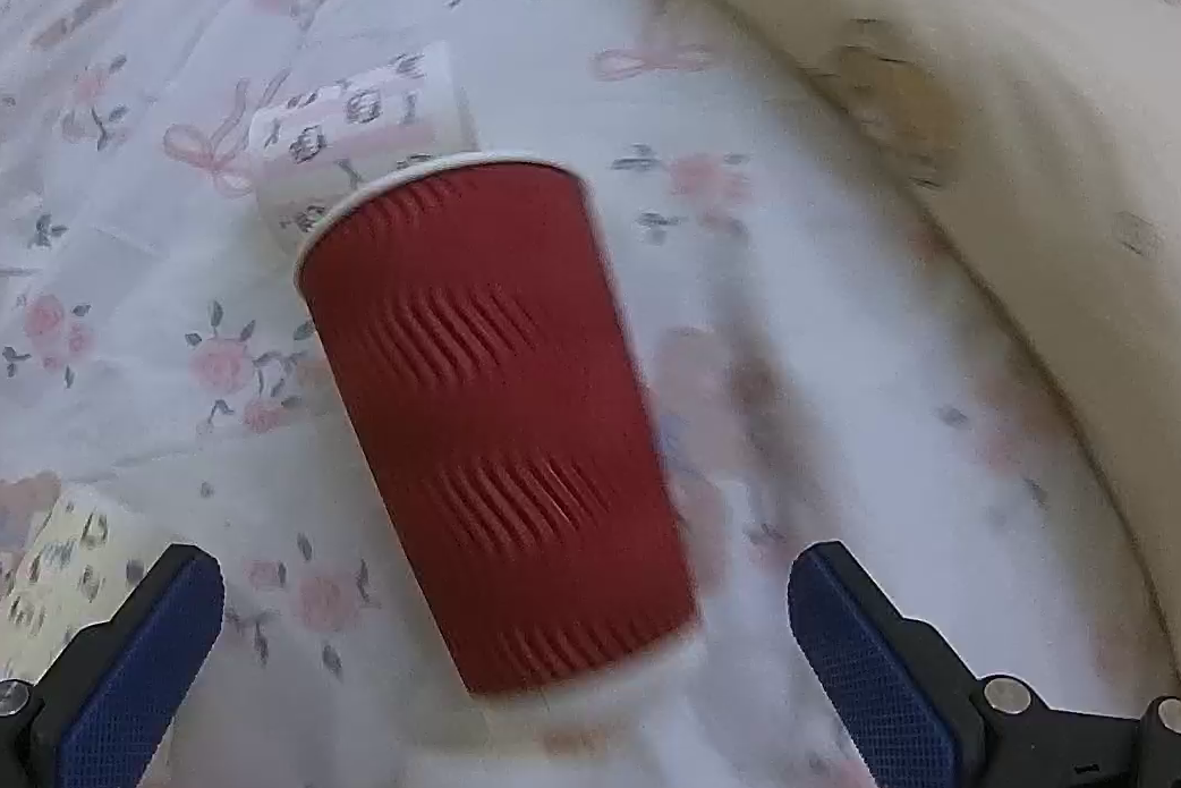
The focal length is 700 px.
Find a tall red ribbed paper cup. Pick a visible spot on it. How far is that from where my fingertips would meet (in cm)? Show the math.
Where the fingertips would meet: at (510, 546), depth ≈ 12.9 cm
Tall red ribbed paper cup: at (460, 297), depth ≈ 15.1 cm
Forward = object depth - fingertip depth = 15.1 - 12.9 = 2.2 cm
Right of the fingertips ≈ -1.1 cm
Down from the fingertips ≈ -4.9 cm
Total distance = √(forward² + right² + down²) = √(2.2² + (-1.1)² + (-4.9)²) = 5.5 cm
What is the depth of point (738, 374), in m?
0.20
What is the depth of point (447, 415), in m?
0.15
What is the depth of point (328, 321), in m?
0.17
